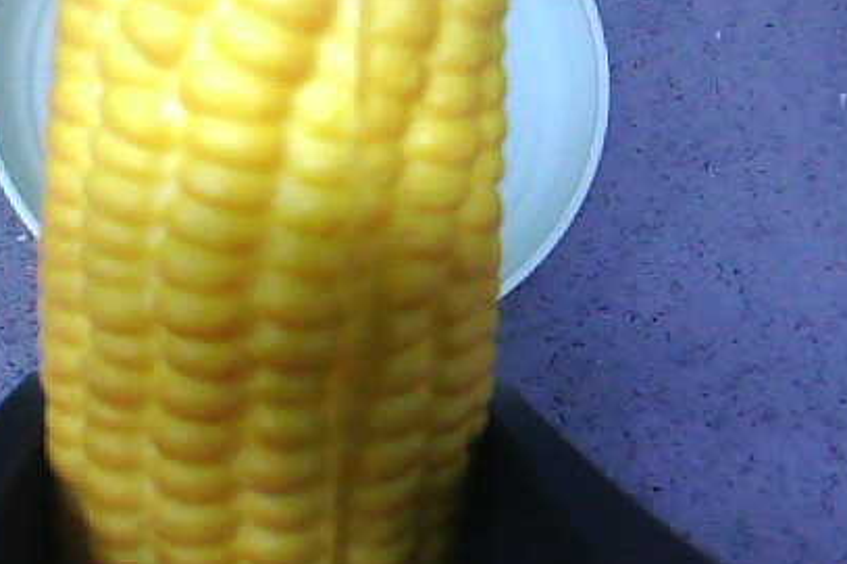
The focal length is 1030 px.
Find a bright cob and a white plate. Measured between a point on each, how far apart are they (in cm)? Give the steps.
Bright cob: at (273, 215), depth ≈ 8.3 cm
White plate: at (554, 34), depth ≈ 34.0 cm
Offset across the image ≈ 10.7 cm
Depth offset = 34.0 − 8.3 = 25.7 cm
Distance = √(offset across the image² + depth offset²) = √(10.7² + 25.7²) = 27.8 cm
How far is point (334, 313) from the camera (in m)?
0.086
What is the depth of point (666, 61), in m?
0.359
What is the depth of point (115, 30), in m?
0.084
